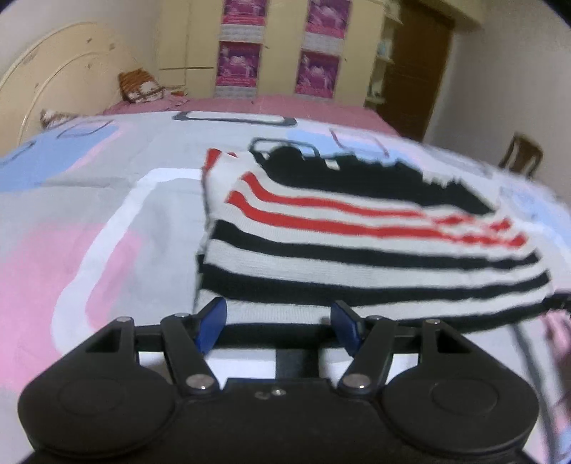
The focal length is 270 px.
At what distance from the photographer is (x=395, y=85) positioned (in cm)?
257.3

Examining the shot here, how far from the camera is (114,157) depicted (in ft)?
0.937

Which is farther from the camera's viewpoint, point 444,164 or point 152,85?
point 152,85

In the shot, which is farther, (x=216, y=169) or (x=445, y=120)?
(x=445, y=120)

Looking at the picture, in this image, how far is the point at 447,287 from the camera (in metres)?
0.199

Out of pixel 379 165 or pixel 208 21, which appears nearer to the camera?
pixel 379 165

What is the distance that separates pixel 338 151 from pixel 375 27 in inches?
101.13

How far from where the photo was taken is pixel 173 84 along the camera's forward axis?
2.046 m

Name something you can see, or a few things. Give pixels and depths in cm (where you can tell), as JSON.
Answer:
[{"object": "striped sweater", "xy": [356, 245], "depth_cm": 21.6}, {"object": "patterned bedsheet", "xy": [89, 221]}]

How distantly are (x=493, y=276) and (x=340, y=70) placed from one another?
2.625 meters

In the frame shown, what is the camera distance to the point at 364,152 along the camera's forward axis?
413 mm

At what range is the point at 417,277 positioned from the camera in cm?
20.1

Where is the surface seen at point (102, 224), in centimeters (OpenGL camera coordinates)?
(-15.2, 1.6, -18.7)

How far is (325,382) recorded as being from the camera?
0.203 feet

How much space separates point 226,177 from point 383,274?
17.7cm

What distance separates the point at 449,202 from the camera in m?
0.331

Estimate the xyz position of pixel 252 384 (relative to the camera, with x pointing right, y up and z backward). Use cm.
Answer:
(-0.7, -3.6, -6.0)

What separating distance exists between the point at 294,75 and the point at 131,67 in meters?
1.496
